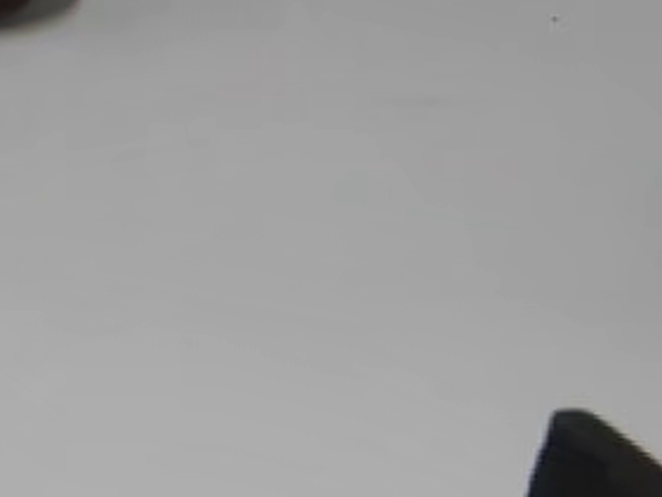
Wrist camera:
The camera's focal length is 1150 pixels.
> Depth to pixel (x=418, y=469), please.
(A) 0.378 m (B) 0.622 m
A
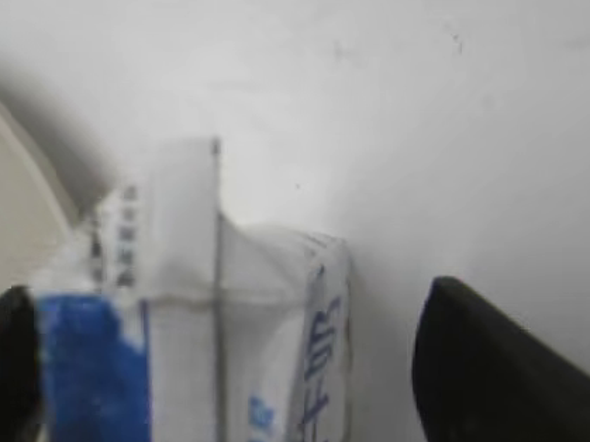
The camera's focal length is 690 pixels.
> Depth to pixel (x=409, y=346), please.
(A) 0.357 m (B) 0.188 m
B
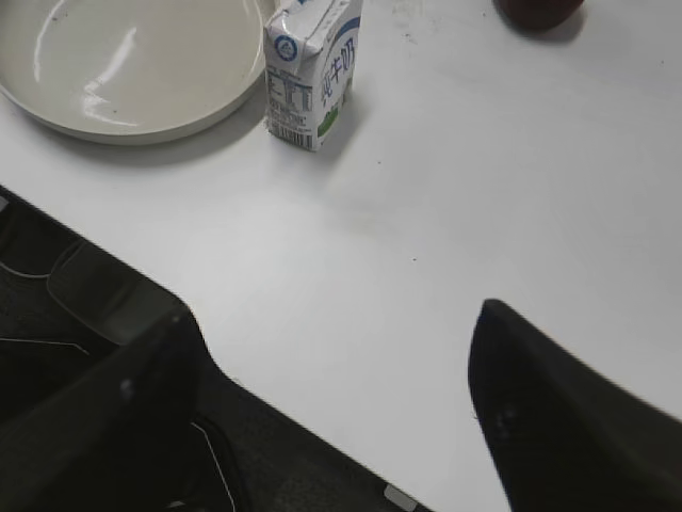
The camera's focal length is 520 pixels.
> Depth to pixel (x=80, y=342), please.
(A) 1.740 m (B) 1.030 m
B
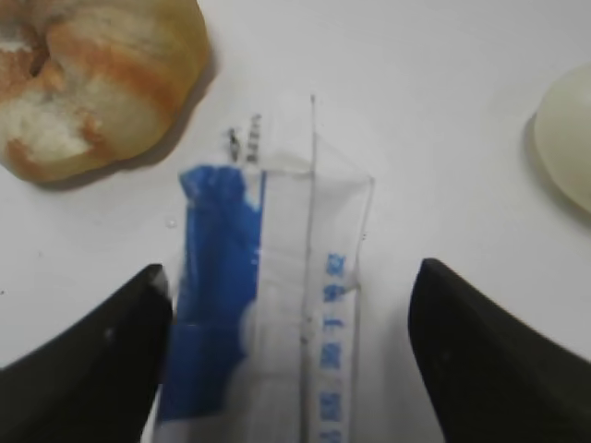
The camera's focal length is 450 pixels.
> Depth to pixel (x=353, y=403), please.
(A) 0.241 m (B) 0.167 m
B
